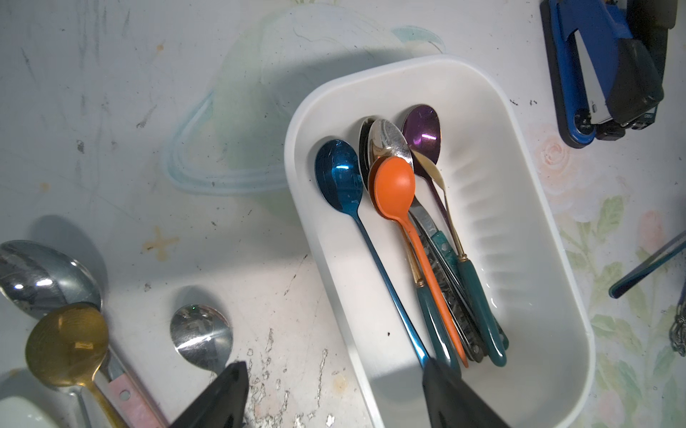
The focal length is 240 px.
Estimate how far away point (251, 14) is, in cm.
20.3
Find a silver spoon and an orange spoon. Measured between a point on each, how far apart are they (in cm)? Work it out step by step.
Silver spoon: pixel (201, 333), depth ≈ 16.0 cm
Orange spoon: pixel (391, 183), depth ≈ 18.5 cm
Difference in the image plane ≈ 16.4 cm
Depth difference = 18.5 − 16.0 = 2.5 cm
Total distance = √(difference in the image plane² + depth difference²) = √(16.4² + 2.5²) = 16.6 cm
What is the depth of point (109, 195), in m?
0.174
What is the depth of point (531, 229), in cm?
17.6
